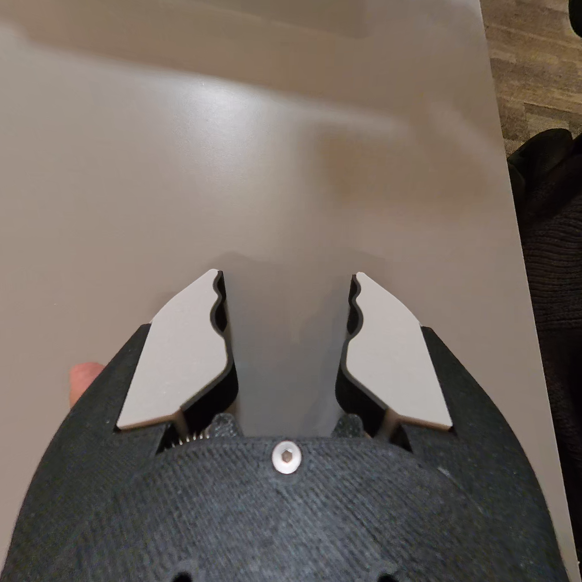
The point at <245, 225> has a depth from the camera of 0.153 metres.
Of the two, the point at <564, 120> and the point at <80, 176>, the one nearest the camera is the point at <80, 176>.
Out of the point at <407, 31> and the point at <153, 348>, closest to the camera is the point at <153, 348>.
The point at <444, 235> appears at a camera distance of 0.176 metres.
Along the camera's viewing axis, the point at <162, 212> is 0.146 metres out.
